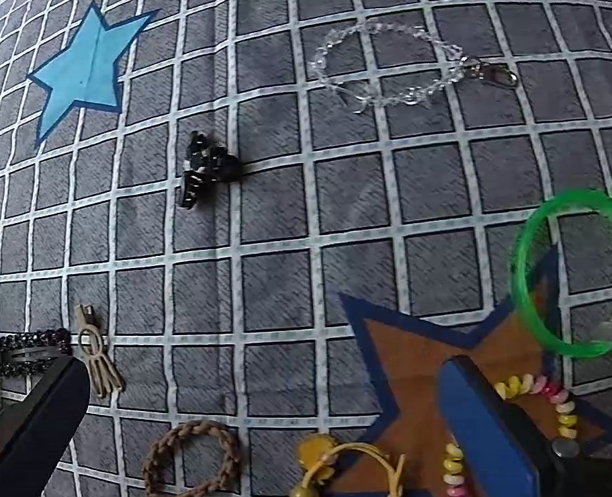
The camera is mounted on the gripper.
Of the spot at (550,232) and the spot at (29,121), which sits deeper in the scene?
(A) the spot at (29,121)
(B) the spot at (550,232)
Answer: (A)
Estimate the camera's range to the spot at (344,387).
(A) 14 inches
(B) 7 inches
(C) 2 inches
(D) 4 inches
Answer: (B)
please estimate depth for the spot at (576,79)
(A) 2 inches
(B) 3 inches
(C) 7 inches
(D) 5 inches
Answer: (C)
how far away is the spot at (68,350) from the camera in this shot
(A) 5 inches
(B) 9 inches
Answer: (B)
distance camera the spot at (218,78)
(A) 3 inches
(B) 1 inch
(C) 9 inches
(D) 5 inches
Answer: (C)
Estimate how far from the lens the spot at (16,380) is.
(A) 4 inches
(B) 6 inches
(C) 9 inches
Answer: (C)
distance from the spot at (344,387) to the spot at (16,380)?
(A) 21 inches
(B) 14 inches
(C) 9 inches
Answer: (C)
